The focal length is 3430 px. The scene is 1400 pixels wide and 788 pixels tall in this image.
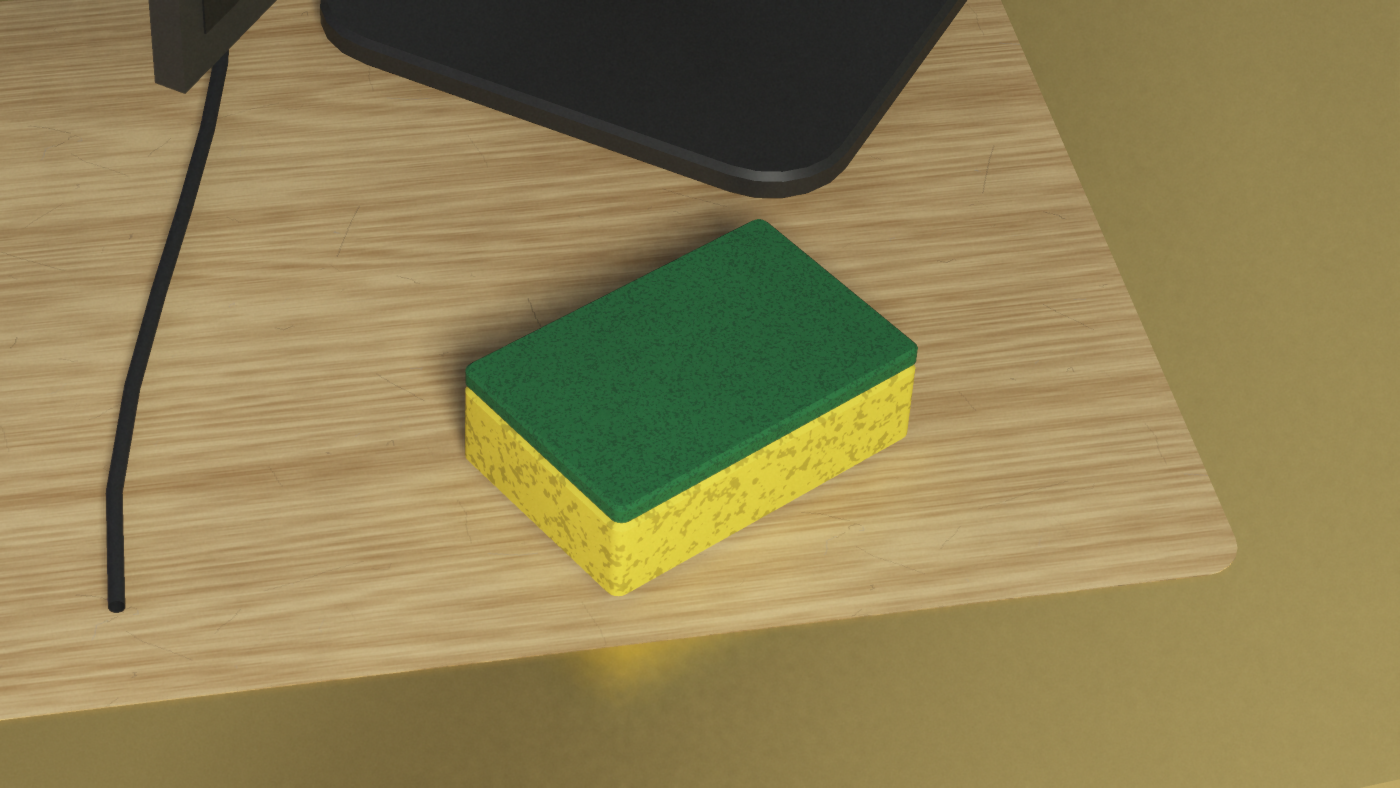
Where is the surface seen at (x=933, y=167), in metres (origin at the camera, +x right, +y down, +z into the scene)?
(0.067, -0.065, 0.992)

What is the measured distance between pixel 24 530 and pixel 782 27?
0.935 ft

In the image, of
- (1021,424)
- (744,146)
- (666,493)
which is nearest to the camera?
(666,493)

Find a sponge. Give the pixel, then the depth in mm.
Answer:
(687,404), 868 mm

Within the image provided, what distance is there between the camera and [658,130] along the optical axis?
3.224 ft

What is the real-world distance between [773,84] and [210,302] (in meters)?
0.180

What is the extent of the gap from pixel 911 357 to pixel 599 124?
0.477 feet

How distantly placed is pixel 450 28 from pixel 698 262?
0.147 meters

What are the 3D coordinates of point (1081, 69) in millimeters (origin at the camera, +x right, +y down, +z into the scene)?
(114, -97, 1029)

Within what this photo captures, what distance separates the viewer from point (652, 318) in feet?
2.921

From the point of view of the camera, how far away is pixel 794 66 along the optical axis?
39.64 inches

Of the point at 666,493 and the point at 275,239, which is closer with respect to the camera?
the point at 666,493

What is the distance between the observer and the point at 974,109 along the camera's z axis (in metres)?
1.013

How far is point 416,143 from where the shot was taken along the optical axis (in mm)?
989

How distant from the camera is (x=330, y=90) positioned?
1004mm

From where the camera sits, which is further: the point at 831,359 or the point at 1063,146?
the point at 1063,146

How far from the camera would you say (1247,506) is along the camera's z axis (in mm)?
899

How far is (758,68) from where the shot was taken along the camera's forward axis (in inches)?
39.58
